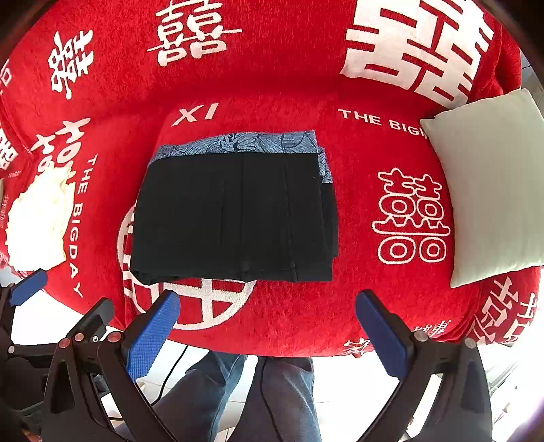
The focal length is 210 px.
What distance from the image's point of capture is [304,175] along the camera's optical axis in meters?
0.257

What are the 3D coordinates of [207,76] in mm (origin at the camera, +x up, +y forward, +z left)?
(307, 321, 118)

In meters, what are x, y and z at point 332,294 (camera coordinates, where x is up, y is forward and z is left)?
(-0.094, 0.295, -0.096)

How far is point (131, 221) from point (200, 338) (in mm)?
256

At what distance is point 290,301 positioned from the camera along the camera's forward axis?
0.975 feet

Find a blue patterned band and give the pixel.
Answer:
(238, 145)

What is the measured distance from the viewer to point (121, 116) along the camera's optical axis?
0.384 metres

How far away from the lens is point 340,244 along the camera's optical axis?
0.304 meters

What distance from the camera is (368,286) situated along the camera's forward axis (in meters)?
0.293

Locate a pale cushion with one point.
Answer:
(489, 190)

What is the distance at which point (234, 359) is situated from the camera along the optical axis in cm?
55.3

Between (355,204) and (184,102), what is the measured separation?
42.0 cm

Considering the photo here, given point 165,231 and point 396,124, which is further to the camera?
point 396,124

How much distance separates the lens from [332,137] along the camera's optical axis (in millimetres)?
341

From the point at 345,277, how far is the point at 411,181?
8.84 inches

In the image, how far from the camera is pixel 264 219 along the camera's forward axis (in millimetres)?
246

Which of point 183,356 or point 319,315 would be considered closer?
point 319,315

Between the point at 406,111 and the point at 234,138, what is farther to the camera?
the point at 406,111

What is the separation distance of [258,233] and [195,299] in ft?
0.523
